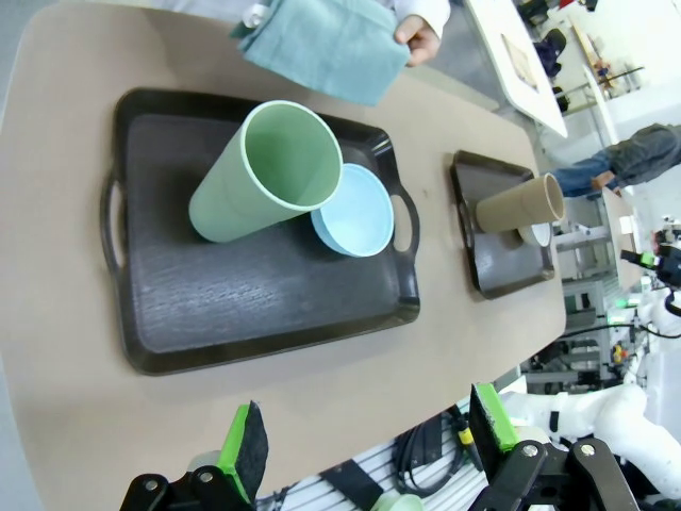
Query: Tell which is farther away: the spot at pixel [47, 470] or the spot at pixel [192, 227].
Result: The spot at pixel [192, 227].
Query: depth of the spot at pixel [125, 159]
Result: About 32.2 centimeters.
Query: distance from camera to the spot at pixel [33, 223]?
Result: About 26.0 centimeters.
